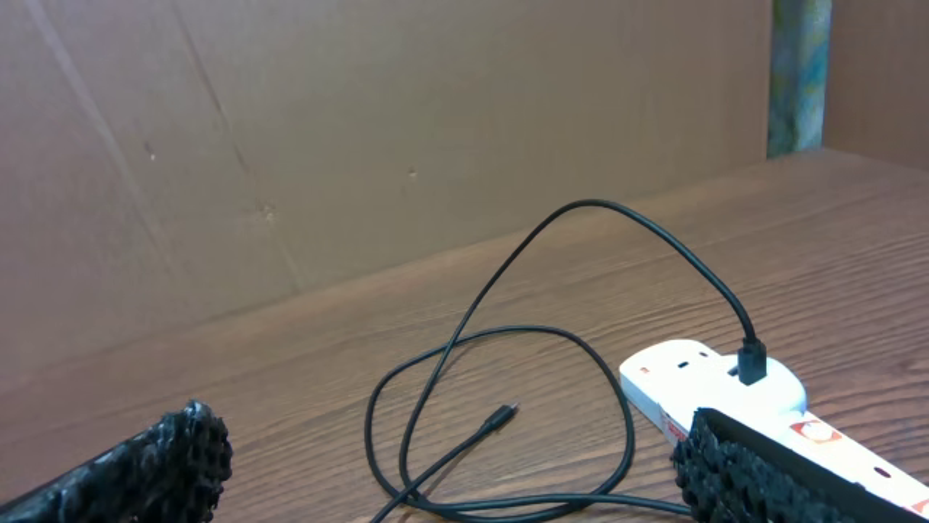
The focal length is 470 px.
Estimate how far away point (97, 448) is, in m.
0.458
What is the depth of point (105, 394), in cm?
55.4
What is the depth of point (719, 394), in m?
0.273
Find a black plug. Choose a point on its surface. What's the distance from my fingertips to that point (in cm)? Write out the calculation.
Where the fingertips would meet: at (459, 432), depth ≈ 9.5 cm
Black plug: at (752, 353), depth ≈ 25.7 cm
Ahead = object depth - fingertip depth = 25.7 - 9.5 = 16.2 cm
Right of the fingertips ≈ 16.1 cm
Down from the fingertips ≈ 1.7 cm
Straight-line distance = sqrt(ahead^2 + right^2 + down^2) = sqrt(16.2^2 + 16.1^2 + 1.7^2) = 22.9 cm
